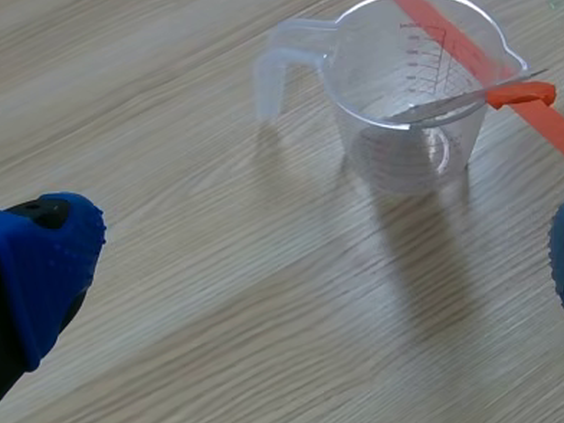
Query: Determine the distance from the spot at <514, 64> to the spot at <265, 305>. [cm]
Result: Approximately 17.7 cm
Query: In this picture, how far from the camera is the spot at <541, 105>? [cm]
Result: Approximately 35.3 cm
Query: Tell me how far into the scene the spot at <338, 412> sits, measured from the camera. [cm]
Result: Approximately 28.0 cm
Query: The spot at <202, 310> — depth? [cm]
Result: Approximately 31.8 cm
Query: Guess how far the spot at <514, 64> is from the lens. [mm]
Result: Approximately 263 mm
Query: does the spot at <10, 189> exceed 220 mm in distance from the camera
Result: Yes
